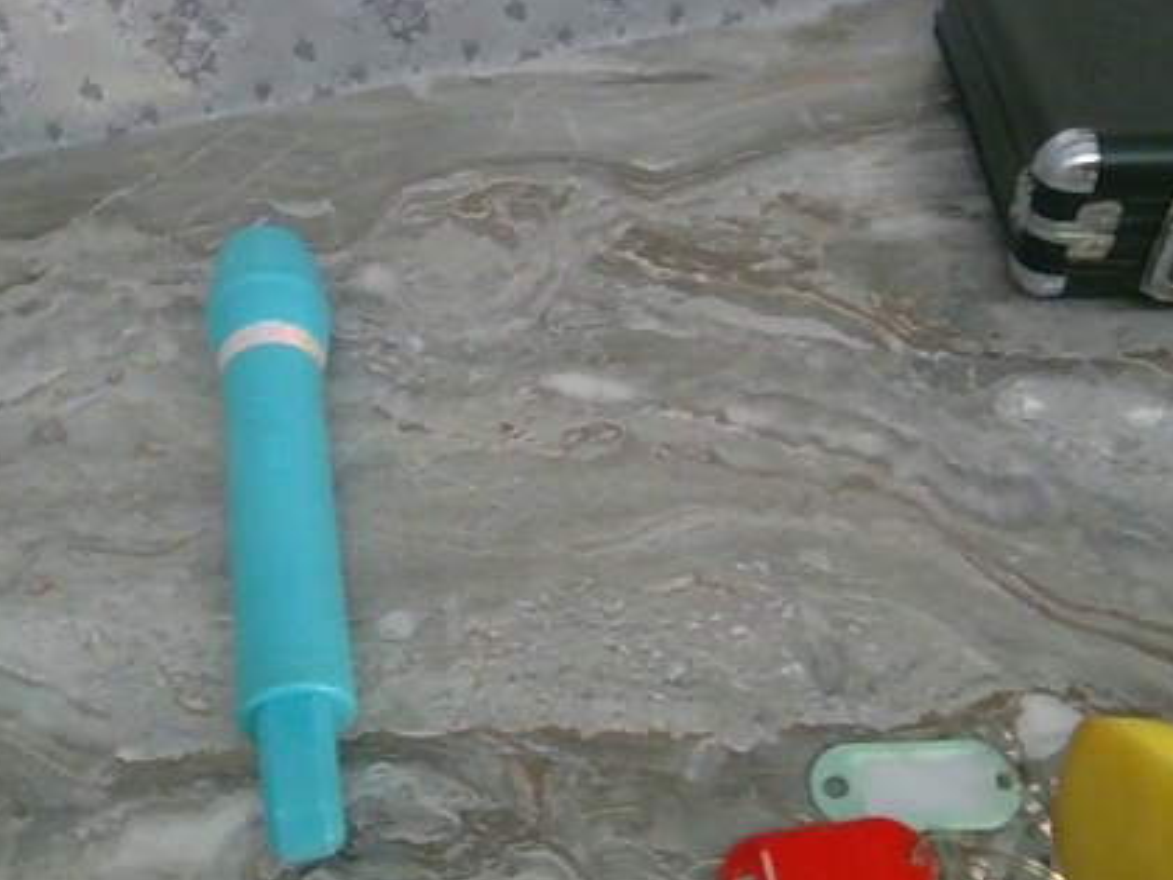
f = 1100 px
Input: I need the length of the whitish tag at (x=911, y=780). (Unit: cm) Answer in JSON.
Output: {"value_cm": 5.1}
Input: I need the width of the whitish tag at (x=911, y=780). (Unit: cm) Answer in JSON.
Output: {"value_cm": 2.2}
Input: Need depth of the whitish tag at (x=911, y=780) from the camera. (Unit: cm) Answer in JSON.
Output: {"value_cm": 27.3}
Input: Measure how far the whitish tag at (x=911, y=780) and the red tag at (x=825, y=873) are from each other. (Unit: cm) Answer in JSON.
Output: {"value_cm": 3.5}
